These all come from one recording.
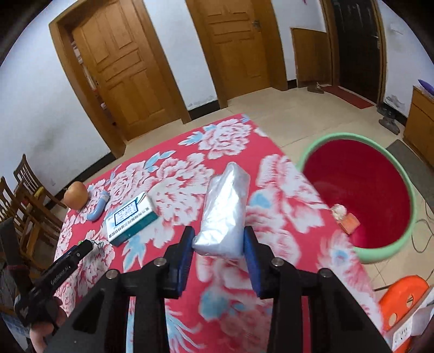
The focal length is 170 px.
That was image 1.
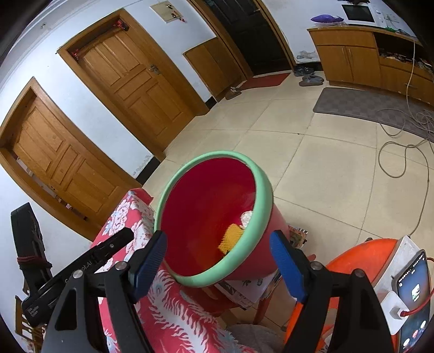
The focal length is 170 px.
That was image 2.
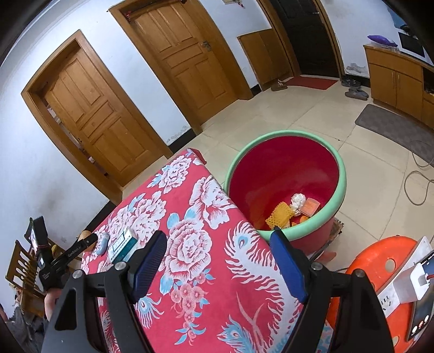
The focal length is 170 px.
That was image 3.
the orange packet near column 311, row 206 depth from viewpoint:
16.2 inches.
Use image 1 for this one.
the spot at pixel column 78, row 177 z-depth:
62.8 inches.
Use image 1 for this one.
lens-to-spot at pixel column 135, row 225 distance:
8.4 inches.
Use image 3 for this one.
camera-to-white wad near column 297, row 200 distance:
17.4 inches.
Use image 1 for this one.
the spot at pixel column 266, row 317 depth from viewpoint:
4.6 inches.
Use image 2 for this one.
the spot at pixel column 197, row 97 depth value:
77.8 inches.
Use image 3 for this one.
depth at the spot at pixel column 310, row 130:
43.1 inches.
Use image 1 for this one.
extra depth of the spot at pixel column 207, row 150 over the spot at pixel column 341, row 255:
7.0 inches.
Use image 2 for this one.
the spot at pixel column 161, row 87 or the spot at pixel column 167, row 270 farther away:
The spot at pixel column 161, row 87.
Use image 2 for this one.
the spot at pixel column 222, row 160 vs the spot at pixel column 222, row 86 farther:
The spot at pixel column 222, row 86.
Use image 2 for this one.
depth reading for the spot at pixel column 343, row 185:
24.7 inches.
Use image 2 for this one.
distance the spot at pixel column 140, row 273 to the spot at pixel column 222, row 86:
101.2 inches.
